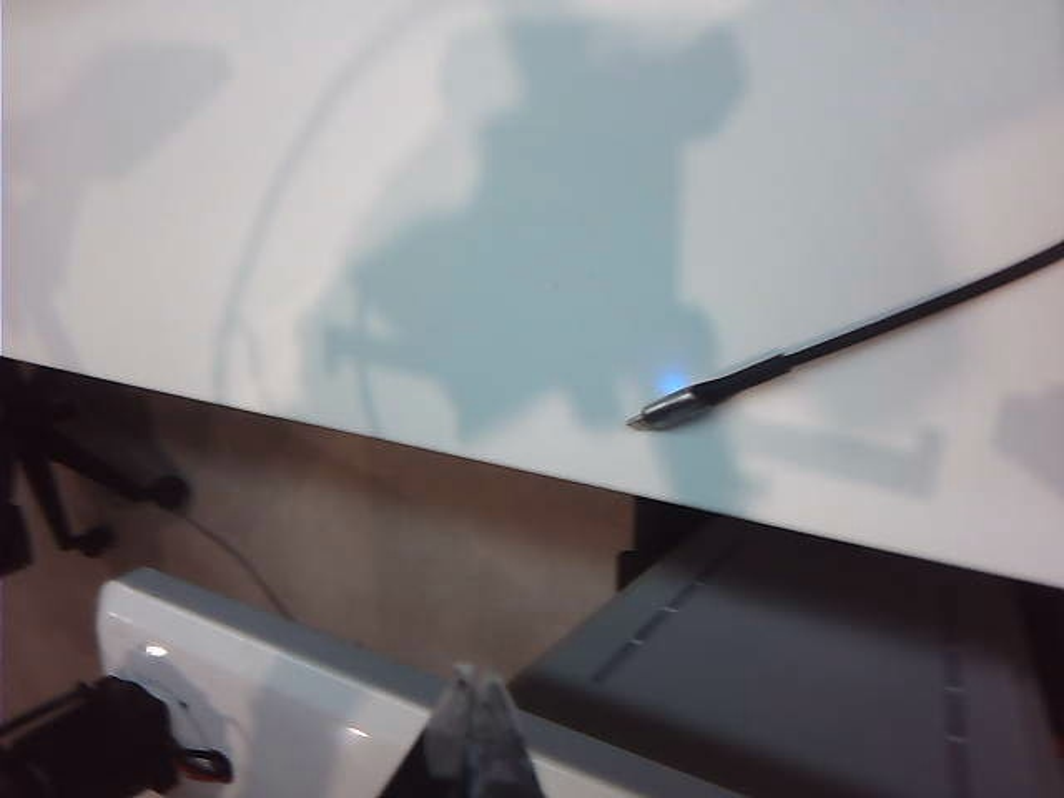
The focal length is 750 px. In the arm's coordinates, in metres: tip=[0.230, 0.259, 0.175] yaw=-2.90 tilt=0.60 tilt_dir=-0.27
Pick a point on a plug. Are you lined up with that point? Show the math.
Plug: at (699, 396)
Where the gripper would land if lowered vertically: (780, 417)
Offset right in the image ≈ -0.023 m
Offset up in the image ≈ 0.005 m
Image right, in the arm's axes = (cos(yaw), sin(yaw)) = (cos(-2.90), sin(-2.90)) = (-0.971, -0.239)
Image up, in the arm's axes = (-sin(yaw), cos(yaw)) = (0.239, -0.971)
Move = offset right * image right + offset up * image up = -0.023 * (-0.971, -0.239) + 0.005 * (0.239, -0.971) = (0.024, 0.001) m
Goal = tip + move = (0.230, 0.259) + (0.024, 0.001) = (0.254, 0.260) m
Length of the move = sqrt(0.024^2 + 0.001^2) = 0.024 m
Lined up (within 0.02 m)? 0.024 >= 0.02, so no
